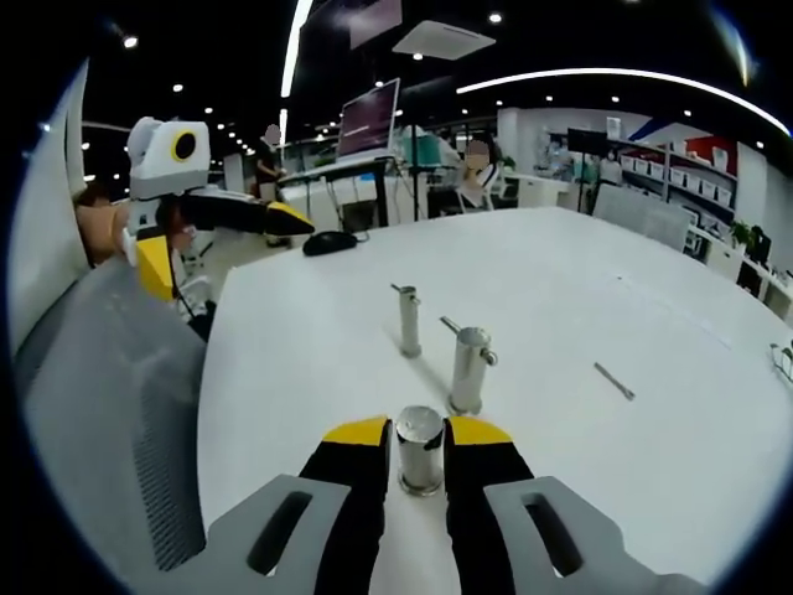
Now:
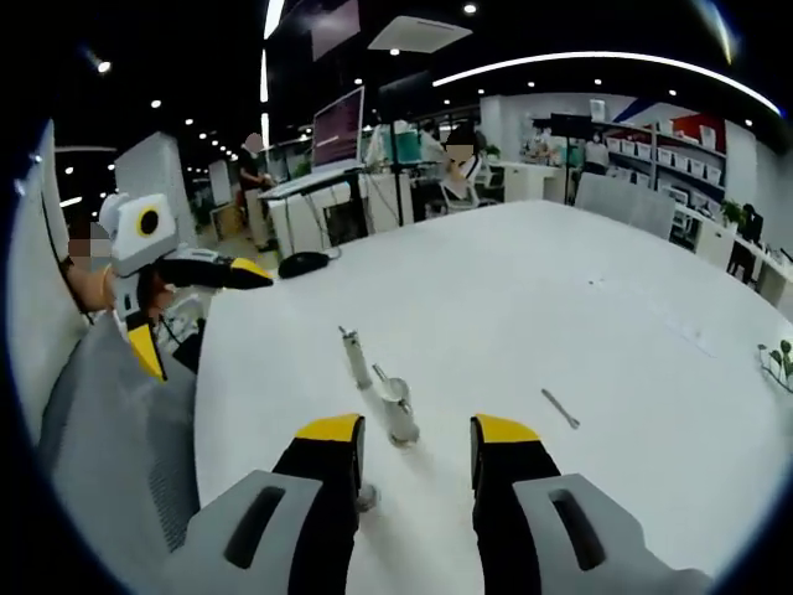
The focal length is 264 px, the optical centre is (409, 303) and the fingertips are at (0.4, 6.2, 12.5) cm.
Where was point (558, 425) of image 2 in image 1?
[612, 398]
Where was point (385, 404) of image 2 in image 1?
[460, 357]
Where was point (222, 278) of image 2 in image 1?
[255, 221]
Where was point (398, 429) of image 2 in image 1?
[460, 398]
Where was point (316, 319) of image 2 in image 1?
[343, 296]
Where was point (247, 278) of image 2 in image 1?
[285, 221]
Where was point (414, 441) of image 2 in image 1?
[475, 413]
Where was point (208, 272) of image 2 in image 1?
[240, 212]
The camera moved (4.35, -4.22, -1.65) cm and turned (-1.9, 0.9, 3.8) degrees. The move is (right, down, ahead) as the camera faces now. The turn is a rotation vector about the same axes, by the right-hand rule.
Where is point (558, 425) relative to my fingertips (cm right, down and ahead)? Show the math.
In image 1: (612, 398)
Lens distortion: too large to triangulate
Depth by eye ≈ 18.1 cm
Right of the camera ≈ 12.7 cm
Down from the camera ≈ 10.4 cm
From the fingertips = (right, down, depth) - fingertips = (12.7, 10.4, 18.1) - (0.4, 6.2, 12.5) = (12.3, 4.2, 5.6) cm
Between the fingers? no
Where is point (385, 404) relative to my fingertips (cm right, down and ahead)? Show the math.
In image 1: (460, 357)
Lens distortion: small
With the camera's turn undone = (460, 357) rotated by (1.9, -0.9, -3.8) degrees = (459, 344)
Parallax in x = 459 - 385 = 74 px
Pixels from centre = 459 - 409 = 50 px
Depth = (focal length · move right - pixels from centre · move ahead) / parallax = (264 · 4.35 - 50 · (-1.65)) / 74 = (1148.4 - (-82.5)) / 74 = 1230.9 / 74 = 16.6 cm
Right of the camera ≈ -1.6 cm
Down from the camera ≈ 6.8 cm
From the fingertips = (right, down, depth) - fingertips = (-1.6, 6.8, 16.6) - (0.4, 6.2, 12.5) = (-2.0, 0.6, 4.1) cm
Between the fingers? no
